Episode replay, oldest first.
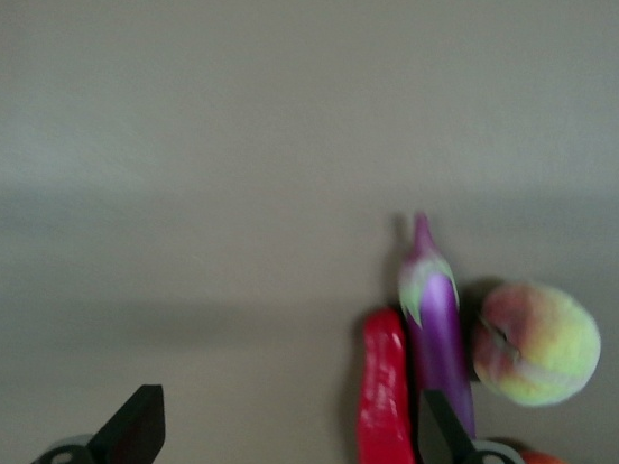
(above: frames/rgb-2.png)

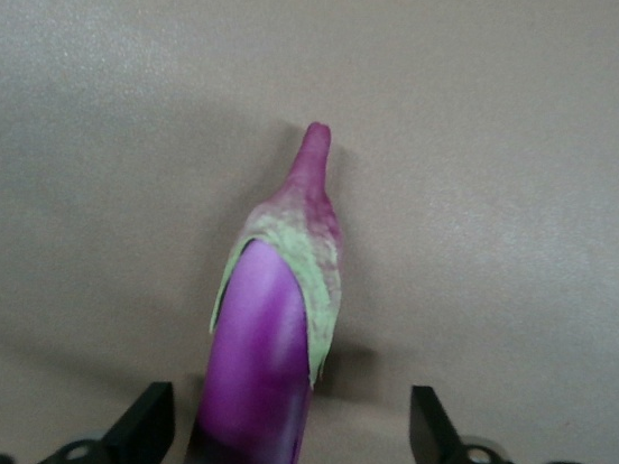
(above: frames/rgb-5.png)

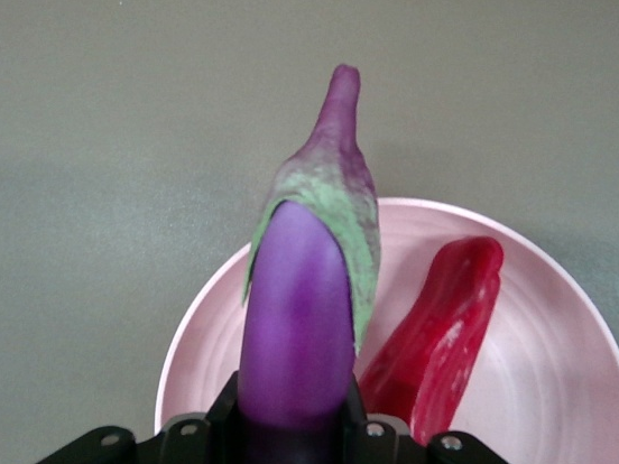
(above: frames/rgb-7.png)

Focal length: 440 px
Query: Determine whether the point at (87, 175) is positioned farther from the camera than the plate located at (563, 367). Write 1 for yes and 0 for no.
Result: 1
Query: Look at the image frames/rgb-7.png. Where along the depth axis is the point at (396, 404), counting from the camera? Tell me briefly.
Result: About 16.1 centimeters from the camera.
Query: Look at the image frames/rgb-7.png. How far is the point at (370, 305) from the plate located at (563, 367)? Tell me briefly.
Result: Somewhere around 12.0 centimeters.
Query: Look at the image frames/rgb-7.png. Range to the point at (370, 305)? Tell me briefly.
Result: Roughly 12.2 centimeters from the viewpoint.
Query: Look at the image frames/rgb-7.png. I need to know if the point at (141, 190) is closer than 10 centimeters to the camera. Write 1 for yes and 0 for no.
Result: 0
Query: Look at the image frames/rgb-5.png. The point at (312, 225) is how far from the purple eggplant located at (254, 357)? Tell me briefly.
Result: Roughly 3.9 centimeters.
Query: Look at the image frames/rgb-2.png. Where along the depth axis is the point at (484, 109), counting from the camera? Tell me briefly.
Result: It's about 29.6 centimeters away.
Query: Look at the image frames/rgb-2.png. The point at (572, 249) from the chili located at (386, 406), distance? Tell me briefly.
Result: I'd say 17.6 centimeters.
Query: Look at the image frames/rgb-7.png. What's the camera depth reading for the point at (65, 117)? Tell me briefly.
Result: About 22.1 centimeters from the camera.
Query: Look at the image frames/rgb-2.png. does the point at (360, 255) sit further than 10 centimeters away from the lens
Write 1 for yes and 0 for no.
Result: 1
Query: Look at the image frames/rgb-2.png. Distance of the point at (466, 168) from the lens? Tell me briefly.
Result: The camera is 30.1 centimeters from the point at (466, 168).
